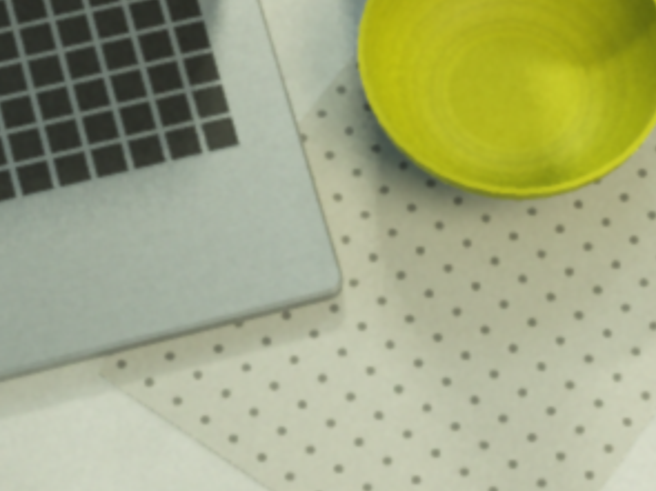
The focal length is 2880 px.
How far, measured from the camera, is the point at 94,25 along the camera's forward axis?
148.0 centimetres

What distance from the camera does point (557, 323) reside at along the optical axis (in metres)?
1.427

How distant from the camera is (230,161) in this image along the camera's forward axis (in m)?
1.449

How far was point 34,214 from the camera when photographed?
1.437 m

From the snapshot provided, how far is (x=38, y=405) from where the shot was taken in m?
1.409
